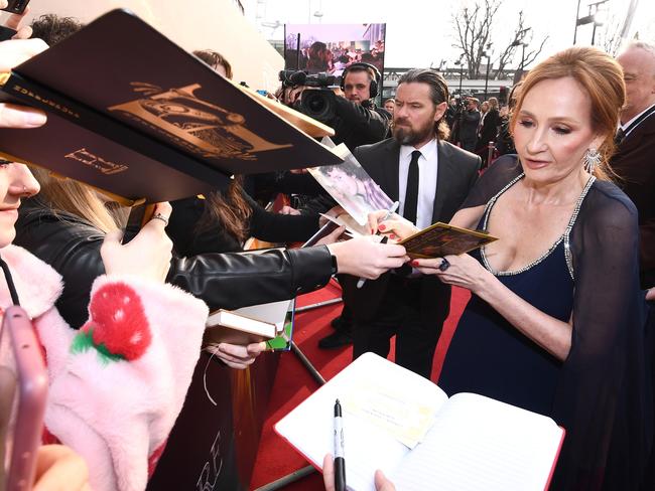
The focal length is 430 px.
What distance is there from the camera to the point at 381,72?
829 centimetres

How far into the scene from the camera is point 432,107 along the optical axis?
2.71 m

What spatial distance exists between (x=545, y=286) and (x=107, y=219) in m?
1.45

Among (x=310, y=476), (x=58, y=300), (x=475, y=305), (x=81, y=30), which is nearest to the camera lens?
(x=81, y=30)

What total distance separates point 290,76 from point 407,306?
2.18 metres

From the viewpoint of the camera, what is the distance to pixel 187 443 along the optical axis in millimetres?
1085

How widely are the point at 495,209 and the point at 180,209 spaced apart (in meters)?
1.32

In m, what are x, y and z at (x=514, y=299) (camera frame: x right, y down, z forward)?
(0.63, 0.18, 1.46)

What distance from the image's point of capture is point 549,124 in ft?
4.68

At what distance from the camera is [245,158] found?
2.35 ft

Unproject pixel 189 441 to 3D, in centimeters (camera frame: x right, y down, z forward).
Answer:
(-35, 50, 110)

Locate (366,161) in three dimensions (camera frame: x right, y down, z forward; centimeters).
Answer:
(25, -53, 273)

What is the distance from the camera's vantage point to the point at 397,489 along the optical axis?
0.88 metres

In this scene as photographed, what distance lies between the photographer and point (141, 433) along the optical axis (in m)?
0.67

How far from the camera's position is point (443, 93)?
2.77 metres

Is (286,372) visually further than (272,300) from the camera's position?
Yes

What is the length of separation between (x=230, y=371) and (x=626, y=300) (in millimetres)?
1286

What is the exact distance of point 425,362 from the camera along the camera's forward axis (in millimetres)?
2650

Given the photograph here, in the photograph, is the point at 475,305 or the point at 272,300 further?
the point at 475,305

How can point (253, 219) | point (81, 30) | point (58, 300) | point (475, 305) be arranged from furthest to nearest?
point (253, 219)
point (475, 305)
point (58, 300)
point (81, 30)

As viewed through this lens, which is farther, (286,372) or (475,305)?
(286,372)

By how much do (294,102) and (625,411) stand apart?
301 cm

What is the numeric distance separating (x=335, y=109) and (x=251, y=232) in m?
1.07
